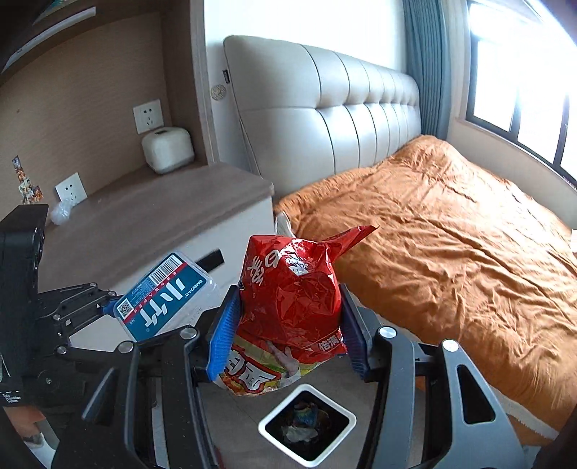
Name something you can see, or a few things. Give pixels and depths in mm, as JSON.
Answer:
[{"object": "white trash bin", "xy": [267, 425], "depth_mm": 449}, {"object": "red snack bag", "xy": [289, 307], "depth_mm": 99}]

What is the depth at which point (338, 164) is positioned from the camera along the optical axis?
0.825m

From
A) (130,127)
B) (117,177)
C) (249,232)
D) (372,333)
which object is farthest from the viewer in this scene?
(117,177)

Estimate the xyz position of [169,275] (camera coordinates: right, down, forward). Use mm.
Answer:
(-94, 31, 157)

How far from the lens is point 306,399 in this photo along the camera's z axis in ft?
1.941

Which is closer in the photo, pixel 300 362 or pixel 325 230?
pixel 300 362

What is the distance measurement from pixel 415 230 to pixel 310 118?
528 millimetres

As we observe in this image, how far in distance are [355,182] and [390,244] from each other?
1.154 ft

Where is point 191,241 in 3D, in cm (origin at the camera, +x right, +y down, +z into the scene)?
(-14.9, 0.8, 32.1)

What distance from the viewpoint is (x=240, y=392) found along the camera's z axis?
0.325ft

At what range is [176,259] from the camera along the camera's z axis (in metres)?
0.168

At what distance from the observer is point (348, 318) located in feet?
0.303

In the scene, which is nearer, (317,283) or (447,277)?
(317,283)

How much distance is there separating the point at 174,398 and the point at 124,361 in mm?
27

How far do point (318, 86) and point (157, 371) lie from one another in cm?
82.9

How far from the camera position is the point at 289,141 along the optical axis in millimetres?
653

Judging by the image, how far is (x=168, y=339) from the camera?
0.230ft

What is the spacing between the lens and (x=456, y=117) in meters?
1.370
